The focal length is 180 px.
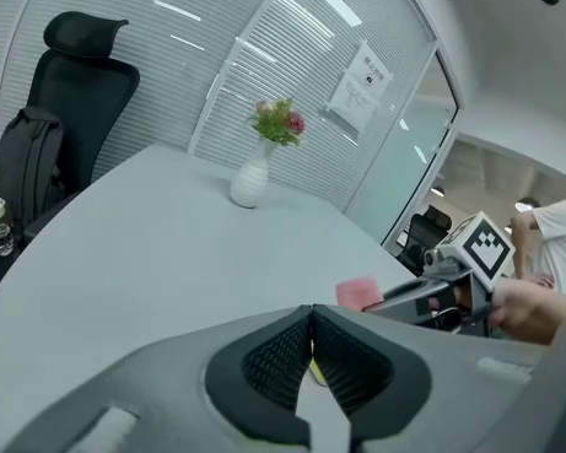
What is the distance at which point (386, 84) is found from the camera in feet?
2.987

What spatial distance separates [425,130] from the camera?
1.342 meters

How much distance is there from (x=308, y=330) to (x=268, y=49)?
1.048 meters

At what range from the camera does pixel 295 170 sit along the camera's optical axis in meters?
1.057

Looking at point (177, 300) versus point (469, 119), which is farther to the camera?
point (469, 119)

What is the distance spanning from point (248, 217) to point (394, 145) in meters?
1.442

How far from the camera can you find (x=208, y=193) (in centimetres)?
52.7

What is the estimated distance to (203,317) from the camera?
0.698 feet

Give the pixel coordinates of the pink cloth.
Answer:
[357, 292]

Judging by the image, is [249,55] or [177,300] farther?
[249,55]

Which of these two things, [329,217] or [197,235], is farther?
[329,217]

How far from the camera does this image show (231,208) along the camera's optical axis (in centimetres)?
51.1

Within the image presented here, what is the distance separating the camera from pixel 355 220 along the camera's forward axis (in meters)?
1.518

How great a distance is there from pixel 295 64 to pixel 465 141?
228.4 cm

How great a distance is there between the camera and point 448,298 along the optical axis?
0.469 ft

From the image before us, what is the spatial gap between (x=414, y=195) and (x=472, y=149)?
288.6 centimetres

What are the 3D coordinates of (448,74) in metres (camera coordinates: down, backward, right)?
(-1.506, -1.010, 1.557)

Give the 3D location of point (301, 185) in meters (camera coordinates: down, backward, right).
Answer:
(-0.252, -1.128, 0.111)
